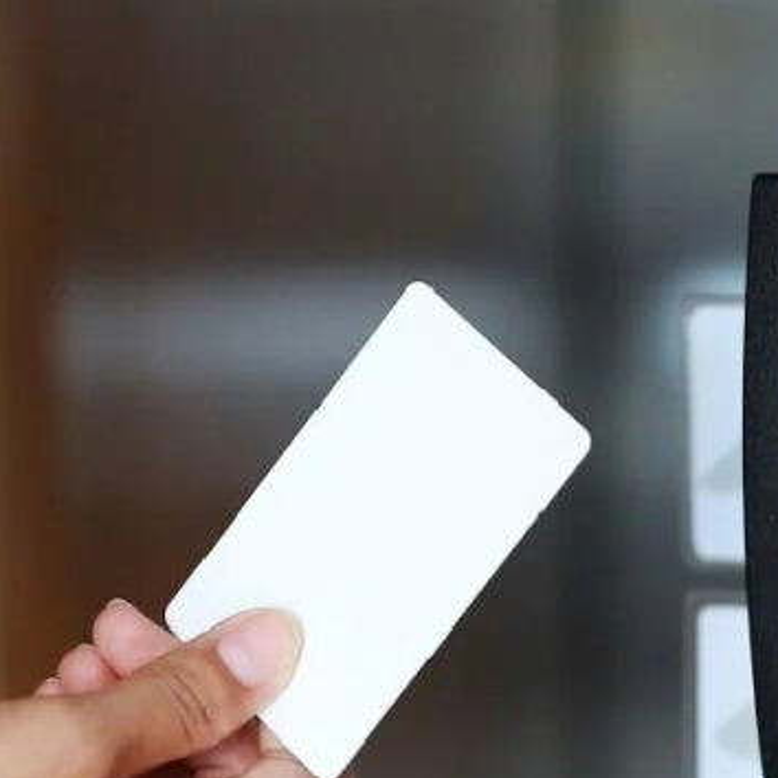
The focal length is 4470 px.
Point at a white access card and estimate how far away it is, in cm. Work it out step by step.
Position in the image: (387, 517)
Endpoints: (267, 719), (491, 343)
Apparent size = √((491 - 267)² + (719 - 343)²) = 438 px
Actual size ≈ 8.9 cm
Depth = focal length · actual size / apparent size = 4470 · 8.9 / 438 = 90.8 cm
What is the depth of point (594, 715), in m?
1.131
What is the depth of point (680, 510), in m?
1.108
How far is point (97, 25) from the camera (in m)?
1.057
